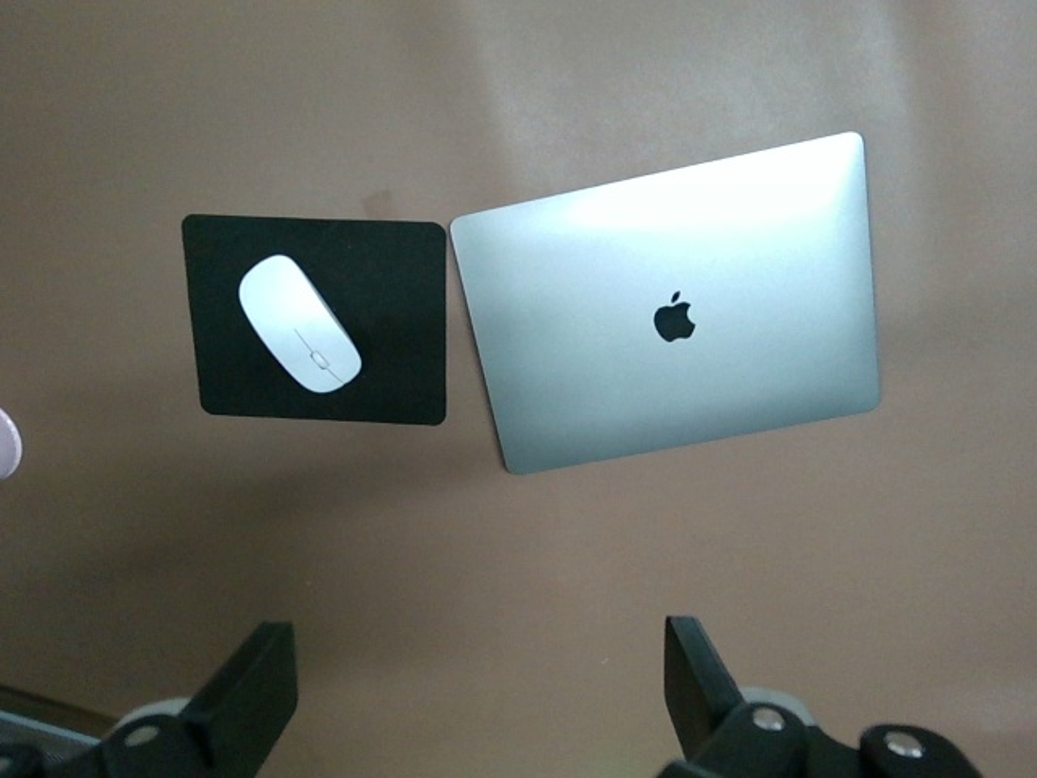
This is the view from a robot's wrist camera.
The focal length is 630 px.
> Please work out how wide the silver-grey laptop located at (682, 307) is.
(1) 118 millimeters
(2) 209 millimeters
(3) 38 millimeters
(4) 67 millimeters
2
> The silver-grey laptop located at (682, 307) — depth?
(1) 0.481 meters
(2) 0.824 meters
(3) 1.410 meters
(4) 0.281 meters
1
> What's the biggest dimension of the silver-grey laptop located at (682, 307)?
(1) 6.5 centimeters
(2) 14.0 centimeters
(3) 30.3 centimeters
3
